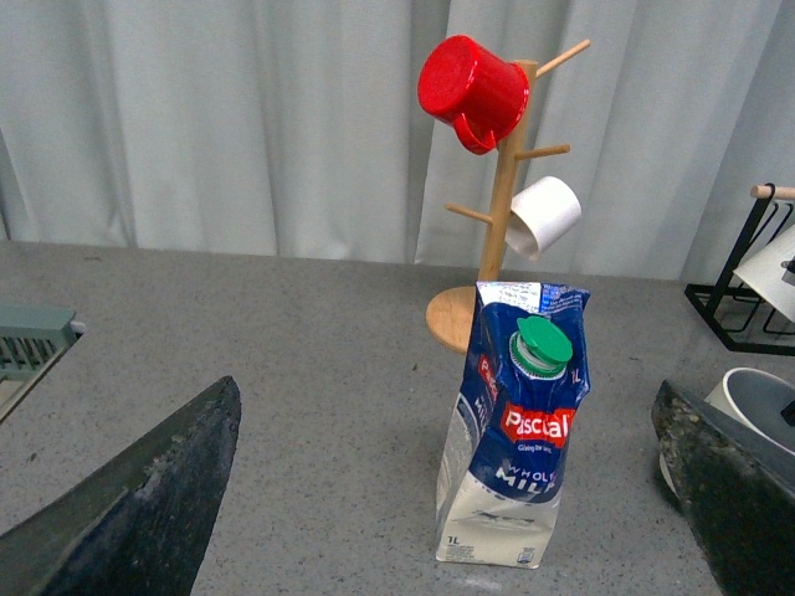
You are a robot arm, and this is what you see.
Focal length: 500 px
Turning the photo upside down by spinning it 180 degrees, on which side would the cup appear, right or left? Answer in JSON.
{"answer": "left"}
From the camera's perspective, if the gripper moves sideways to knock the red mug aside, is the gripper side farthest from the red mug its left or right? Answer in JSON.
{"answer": "left"}
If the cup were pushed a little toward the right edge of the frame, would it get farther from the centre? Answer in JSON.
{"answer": "yes"}
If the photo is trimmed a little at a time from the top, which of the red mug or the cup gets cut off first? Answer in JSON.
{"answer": "the red mug"}
